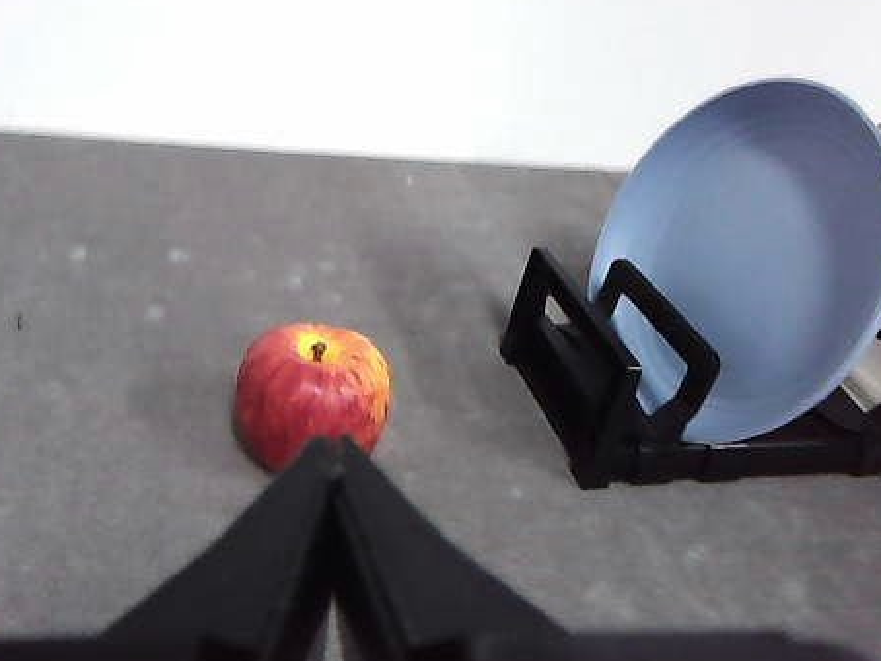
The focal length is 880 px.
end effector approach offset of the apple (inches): 9.9
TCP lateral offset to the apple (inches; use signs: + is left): +0.3
